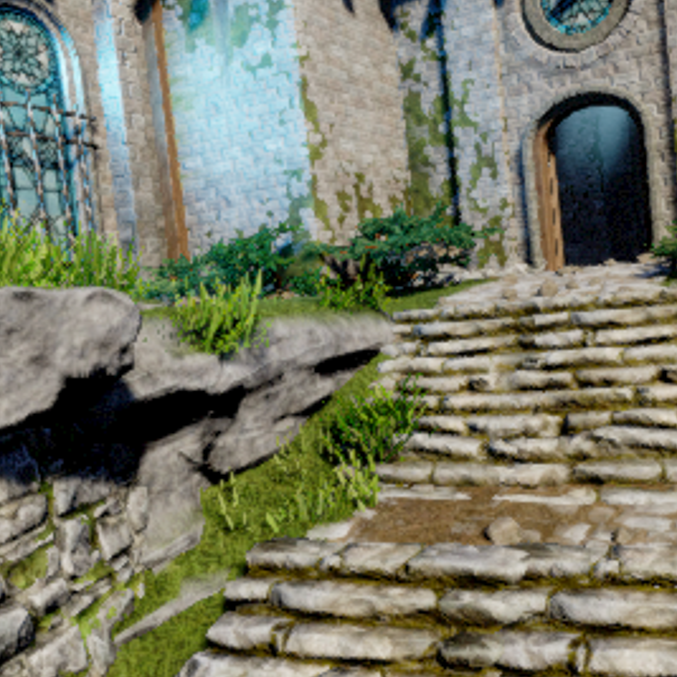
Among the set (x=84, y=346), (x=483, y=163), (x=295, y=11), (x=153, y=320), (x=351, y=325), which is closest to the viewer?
(x=84, y=346)

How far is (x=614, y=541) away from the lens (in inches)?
255

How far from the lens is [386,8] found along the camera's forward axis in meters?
14.8

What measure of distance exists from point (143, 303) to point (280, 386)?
179 centimetres

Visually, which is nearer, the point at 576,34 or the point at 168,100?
the point at 576,34

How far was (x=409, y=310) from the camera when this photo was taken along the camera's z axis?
1133 centimetres

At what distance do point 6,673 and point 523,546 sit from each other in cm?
388

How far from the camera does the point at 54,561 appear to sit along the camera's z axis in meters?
6.59

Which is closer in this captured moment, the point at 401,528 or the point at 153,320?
the point at 401,528

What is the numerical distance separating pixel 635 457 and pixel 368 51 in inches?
370

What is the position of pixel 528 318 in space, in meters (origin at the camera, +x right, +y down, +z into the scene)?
(2.38, -0.26, 9.81)

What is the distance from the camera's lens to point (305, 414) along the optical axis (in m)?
9.46

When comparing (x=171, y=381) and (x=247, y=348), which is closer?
(x=171, y=381)

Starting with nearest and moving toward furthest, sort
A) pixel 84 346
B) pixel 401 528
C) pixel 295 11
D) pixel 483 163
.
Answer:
pixel 84 346 → pixel 401 528 → pixel 295 11 → pixel 483 163

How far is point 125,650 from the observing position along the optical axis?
6.97 meters

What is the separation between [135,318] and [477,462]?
383 centimetres

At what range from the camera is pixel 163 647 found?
7024mm

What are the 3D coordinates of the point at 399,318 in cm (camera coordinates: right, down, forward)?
(88, -28, 1105)

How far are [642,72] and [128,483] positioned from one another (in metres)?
9.85

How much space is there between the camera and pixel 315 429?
30.6 feet

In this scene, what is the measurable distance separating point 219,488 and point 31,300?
3425 millimetres

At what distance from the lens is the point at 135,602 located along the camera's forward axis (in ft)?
24.2

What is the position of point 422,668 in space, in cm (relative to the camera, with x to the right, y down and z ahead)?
(64, 241, 590)
